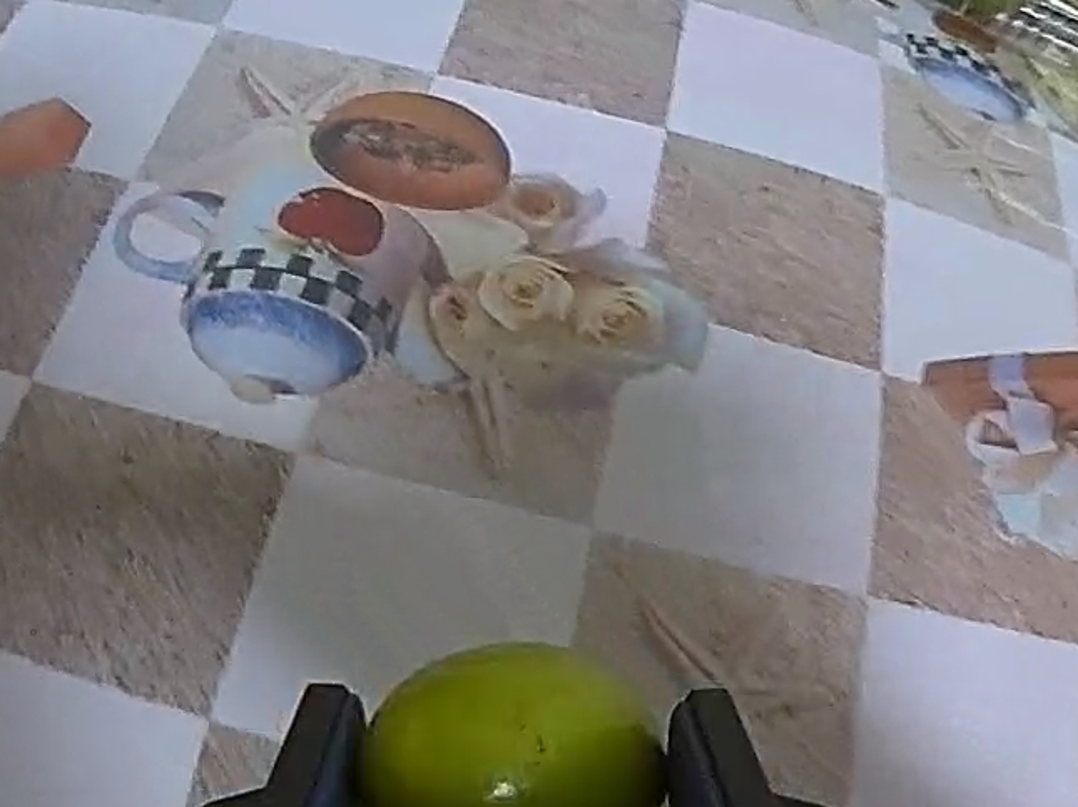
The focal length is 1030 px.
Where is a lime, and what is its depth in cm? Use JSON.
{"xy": [513, 779], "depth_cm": 10.3}
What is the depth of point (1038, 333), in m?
0.27
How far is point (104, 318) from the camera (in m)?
0.23
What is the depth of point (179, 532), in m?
0.21
